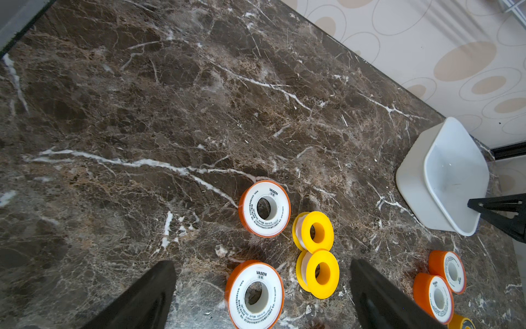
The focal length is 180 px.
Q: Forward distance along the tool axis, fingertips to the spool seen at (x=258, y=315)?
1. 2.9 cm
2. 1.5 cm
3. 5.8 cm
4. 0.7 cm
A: 3.
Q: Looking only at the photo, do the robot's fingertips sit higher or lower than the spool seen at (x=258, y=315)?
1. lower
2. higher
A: 2.
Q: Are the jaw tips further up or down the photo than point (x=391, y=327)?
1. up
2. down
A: 1.
